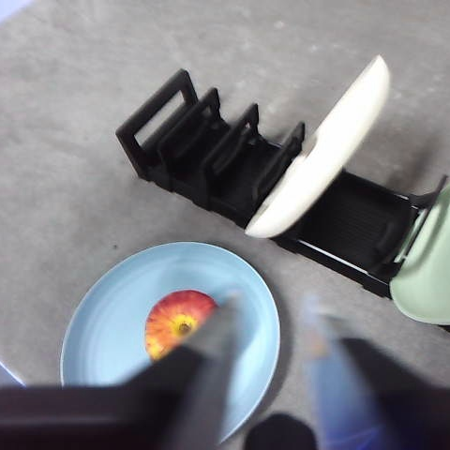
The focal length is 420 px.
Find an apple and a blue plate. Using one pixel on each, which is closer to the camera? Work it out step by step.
Apple: at (182, 311), depth: about 35.8 cm
Blue plate: at (102, 346), depth: about 40.8 cm
Comparison: 35.8 < 40.8
Answer: apple
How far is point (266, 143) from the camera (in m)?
0.514
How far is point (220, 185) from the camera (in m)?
0.490
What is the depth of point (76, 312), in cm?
40.2
